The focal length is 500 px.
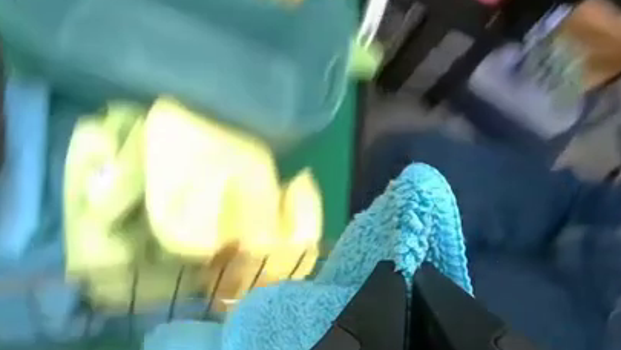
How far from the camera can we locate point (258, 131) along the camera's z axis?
16.79 inches

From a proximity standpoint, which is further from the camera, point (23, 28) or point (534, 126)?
point (534, 126)

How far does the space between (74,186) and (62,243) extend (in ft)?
0.148

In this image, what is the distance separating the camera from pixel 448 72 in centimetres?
80.9

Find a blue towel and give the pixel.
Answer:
(419,211)

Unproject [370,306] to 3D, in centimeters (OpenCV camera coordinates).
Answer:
(1.0, 2.1, 8.0)

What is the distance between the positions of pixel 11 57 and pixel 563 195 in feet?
2.246

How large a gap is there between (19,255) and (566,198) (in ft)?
2.222

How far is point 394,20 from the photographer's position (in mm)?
730

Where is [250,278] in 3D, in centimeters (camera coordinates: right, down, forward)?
(-4.7, 8.3, 39.7)

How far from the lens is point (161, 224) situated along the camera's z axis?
0.355 meters

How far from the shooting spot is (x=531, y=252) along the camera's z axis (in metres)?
0.668

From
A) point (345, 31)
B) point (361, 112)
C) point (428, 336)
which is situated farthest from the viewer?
point (361, 112)

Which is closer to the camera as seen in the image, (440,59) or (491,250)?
(491,250)

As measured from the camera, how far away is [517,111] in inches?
42.42

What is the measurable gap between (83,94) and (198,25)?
17.2 cm

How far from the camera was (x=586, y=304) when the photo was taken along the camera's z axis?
626 millimetres

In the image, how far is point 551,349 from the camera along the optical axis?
1.953 feet
